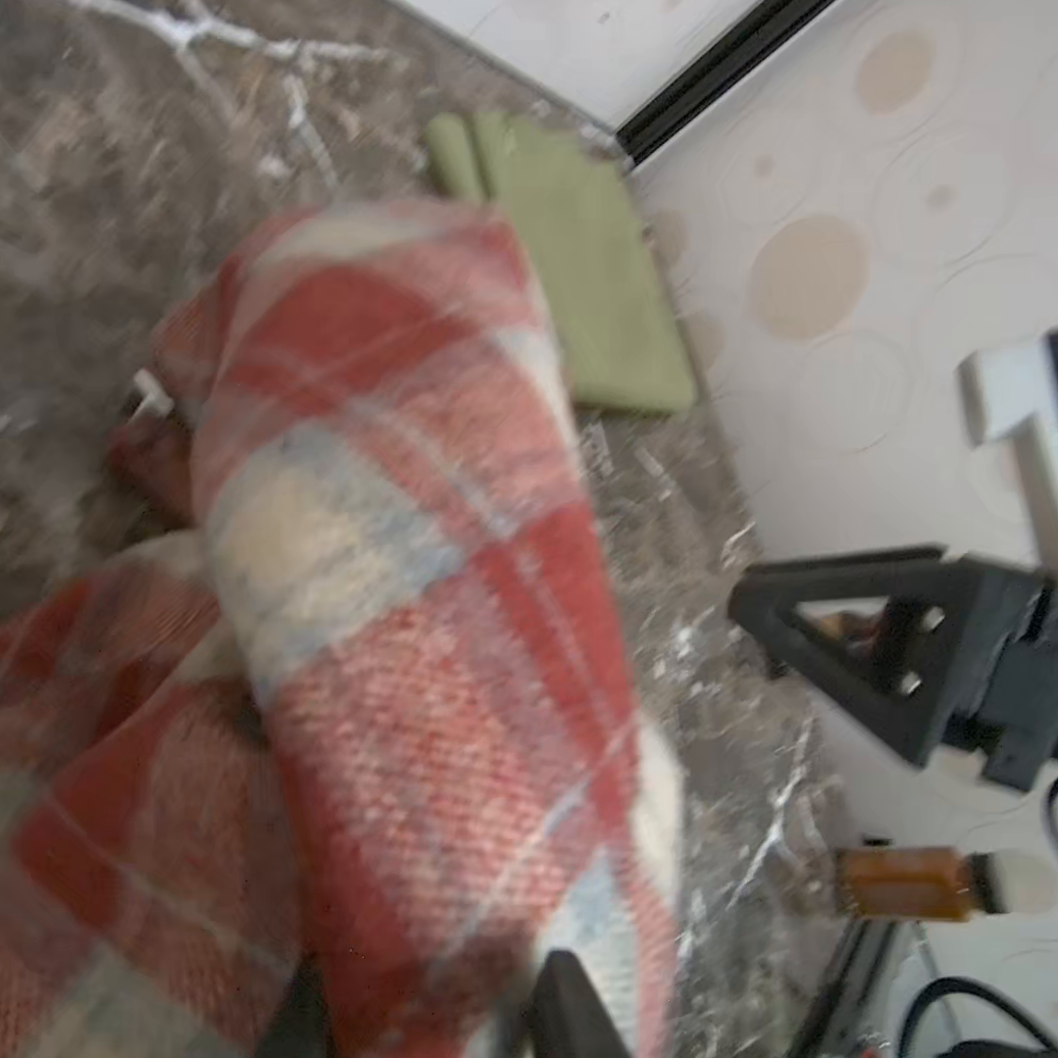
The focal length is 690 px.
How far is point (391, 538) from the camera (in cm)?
10.1
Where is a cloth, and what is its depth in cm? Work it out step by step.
Pixel: (503, 161)
Endpoints: (486, 112), (676, 411)
Span in pixels = sqrt((676 - 486)^2 + (411 - 112)^2) = 354 px
Real span: about 24.6 cm
Distance from the camera = focal length * real span / span in pixels = 690 * 24.6 / 354 = 47.9 cm
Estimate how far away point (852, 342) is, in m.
0.641
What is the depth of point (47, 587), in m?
0.225
